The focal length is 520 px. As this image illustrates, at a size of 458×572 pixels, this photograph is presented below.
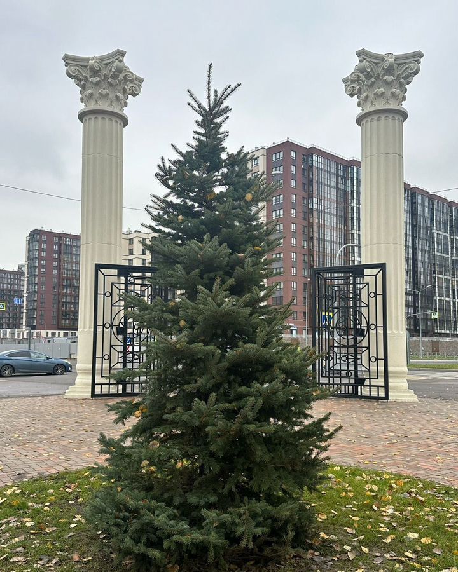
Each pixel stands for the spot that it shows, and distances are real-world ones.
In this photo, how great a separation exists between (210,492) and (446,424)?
7.54 m

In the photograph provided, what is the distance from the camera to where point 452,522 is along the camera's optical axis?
425 centimetres

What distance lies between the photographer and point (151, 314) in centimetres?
388

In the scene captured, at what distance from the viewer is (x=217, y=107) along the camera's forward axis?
15.1ft

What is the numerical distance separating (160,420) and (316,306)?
10.8 metres

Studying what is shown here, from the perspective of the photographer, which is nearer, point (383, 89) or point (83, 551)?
point (83, 551)

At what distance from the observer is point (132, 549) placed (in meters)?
3.09

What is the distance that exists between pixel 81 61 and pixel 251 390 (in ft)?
47.2

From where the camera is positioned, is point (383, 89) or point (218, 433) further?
point (383, 89)

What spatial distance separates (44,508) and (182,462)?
1.80 m

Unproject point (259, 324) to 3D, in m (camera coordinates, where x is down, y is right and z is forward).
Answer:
(0.27, 0.22, 3.72)

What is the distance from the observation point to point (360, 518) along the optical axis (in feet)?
14.3

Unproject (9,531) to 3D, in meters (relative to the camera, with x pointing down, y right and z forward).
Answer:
(1.96, -1.74, 4.14)

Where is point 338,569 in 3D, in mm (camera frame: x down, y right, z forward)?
(1898, 731, 3486)

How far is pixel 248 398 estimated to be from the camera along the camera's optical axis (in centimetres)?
329

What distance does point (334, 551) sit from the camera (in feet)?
12.3

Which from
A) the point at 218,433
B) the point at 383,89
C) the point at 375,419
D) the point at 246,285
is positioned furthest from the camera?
the point at 383,89

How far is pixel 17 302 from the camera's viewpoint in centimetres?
5169

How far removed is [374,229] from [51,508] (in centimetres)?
1134

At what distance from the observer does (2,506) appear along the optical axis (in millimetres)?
4707

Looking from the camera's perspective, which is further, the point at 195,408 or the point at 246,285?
the point at 246,285

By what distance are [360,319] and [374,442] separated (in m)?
6.19

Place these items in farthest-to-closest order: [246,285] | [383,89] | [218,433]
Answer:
[383,89], [246,285], [218,433]
